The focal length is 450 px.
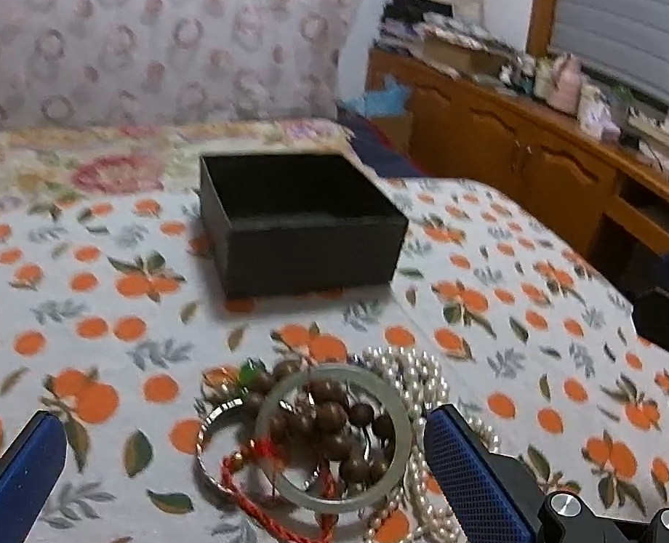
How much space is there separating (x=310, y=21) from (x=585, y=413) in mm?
2191

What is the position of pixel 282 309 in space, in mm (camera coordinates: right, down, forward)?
(-35, 25, 297)

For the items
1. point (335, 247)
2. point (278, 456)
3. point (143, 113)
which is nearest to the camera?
point (278, 456)

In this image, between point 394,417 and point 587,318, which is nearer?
point 394,417

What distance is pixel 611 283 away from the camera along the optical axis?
151.7 centimetres

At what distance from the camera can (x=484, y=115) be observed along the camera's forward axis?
5.411 ft

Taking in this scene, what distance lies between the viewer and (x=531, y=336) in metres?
0.32

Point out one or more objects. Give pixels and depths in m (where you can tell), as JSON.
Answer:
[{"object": "open black box", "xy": [305, 221]}, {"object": "pale green bangle", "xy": [336, 443]}, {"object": "pearl necklace", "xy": [421, 489]}, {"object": "red cord", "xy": [289, 525]}, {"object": "orange-print cloth", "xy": [114, 520], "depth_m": 0.156}, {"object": "silver ring-shaped bangle", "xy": [207, 446]}]

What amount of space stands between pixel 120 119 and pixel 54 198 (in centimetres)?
117.5

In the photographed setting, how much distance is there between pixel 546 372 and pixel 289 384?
0.20m

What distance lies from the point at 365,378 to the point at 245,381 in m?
0.07

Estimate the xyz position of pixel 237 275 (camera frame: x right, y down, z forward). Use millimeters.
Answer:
(-62, 3, 282)

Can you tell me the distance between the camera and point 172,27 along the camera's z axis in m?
1.74

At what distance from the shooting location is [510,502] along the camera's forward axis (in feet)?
0.24

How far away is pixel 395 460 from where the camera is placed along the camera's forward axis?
0.19 m

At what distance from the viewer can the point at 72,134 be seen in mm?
1202

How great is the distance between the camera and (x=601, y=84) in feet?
5.12

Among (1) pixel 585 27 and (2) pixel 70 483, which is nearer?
(2) pixel 70 483
